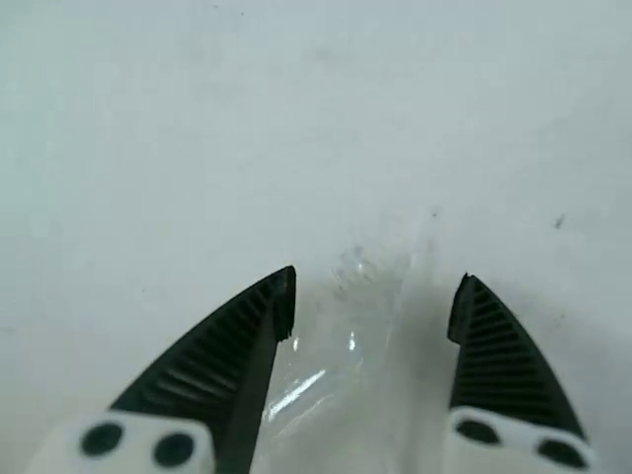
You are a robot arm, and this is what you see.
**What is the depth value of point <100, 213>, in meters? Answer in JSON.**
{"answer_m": 0.188}

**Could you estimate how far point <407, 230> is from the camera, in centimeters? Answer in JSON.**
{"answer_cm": 13.9}

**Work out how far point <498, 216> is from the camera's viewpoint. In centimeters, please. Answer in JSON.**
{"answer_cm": 12.7}

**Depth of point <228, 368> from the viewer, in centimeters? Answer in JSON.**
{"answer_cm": 9.4}

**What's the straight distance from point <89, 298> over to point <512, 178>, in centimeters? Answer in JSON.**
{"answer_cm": 18.3}

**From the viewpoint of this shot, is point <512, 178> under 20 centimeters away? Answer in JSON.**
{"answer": true}

